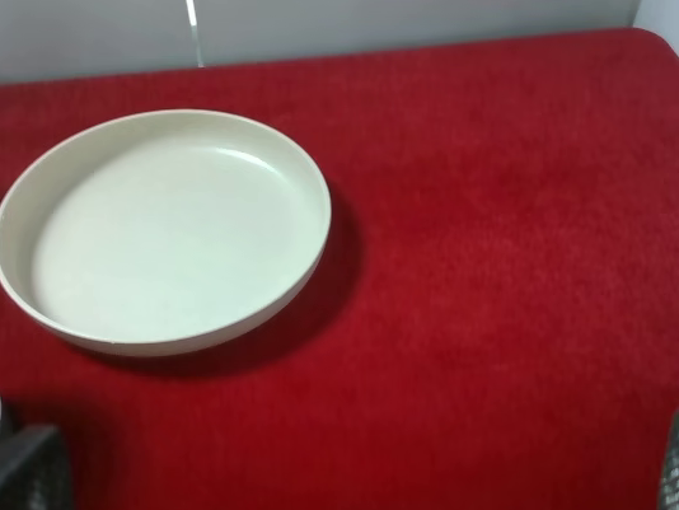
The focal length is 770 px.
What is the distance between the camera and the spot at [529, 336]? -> 46.8cm
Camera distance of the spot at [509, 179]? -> 56.6cm
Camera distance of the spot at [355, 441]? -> 41.8cm
